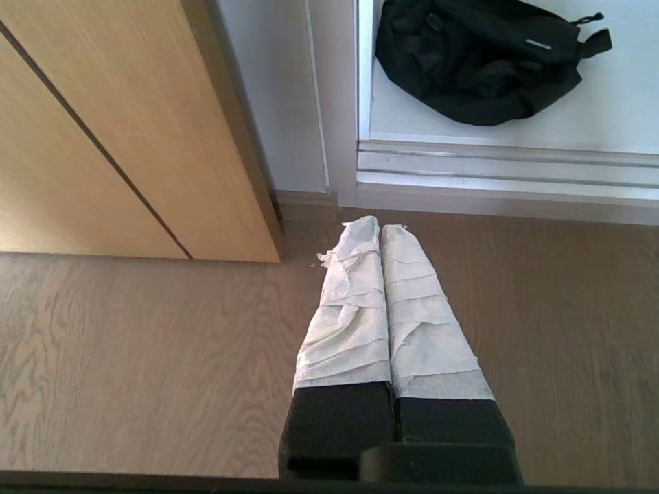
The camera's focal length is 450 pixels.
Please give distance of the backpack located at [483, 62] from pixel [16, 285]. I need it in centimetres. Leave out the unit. 89.6
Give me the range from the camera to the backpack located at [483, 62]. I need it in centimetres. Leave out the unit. 75.5
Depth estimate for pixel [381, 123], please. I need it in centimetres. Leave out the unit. 82.1
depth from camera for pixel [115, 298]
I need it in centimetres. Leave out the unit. 76.4
